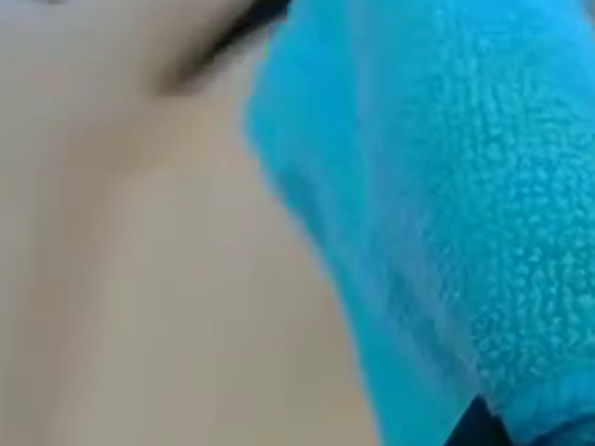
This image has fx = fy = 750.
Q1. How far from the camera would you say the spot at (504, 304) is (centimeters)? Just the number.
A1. 8.9

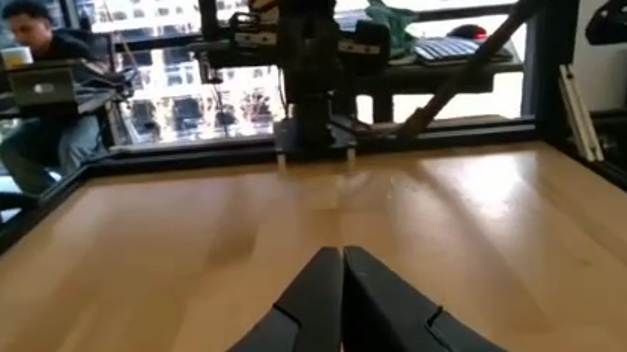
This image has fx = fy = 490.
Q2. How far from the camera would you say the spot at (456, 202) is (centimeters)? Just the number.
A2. 57.9

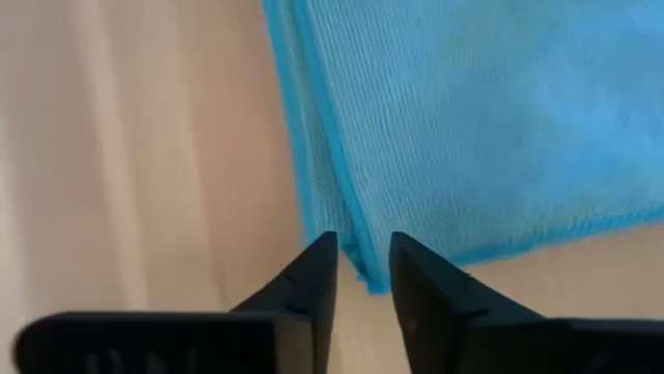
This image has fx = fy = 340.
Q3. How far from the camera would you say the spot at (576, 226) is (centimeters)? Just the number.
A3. 13.2

